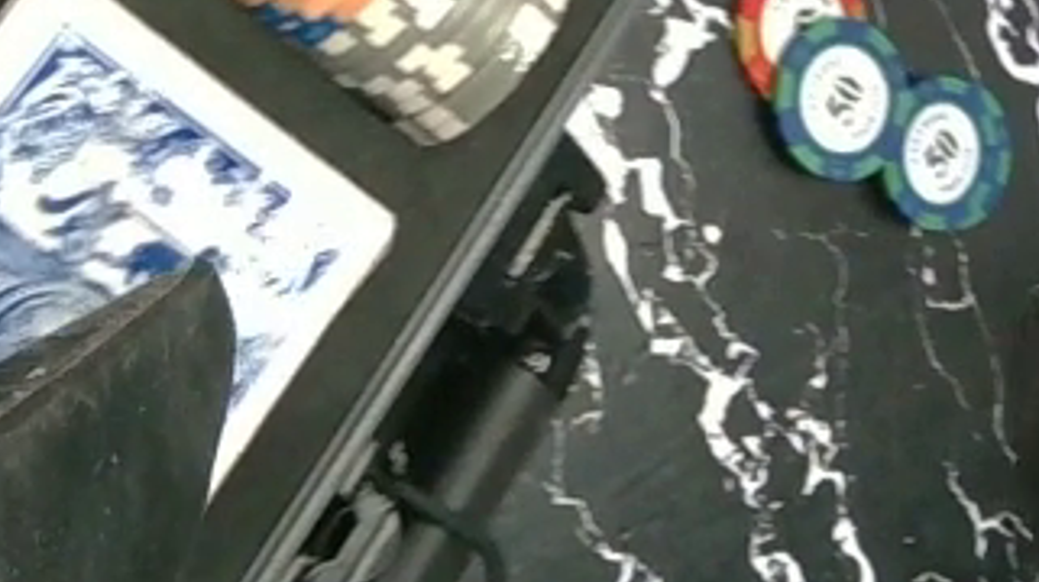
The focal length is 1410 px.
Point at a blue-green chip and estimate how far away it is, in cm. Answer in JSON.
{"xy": [839, 88], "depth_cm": 34.1}
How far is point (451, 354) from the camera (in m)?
0.287
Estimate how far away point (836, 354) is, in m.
0.354
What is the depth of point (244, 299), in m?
0.210
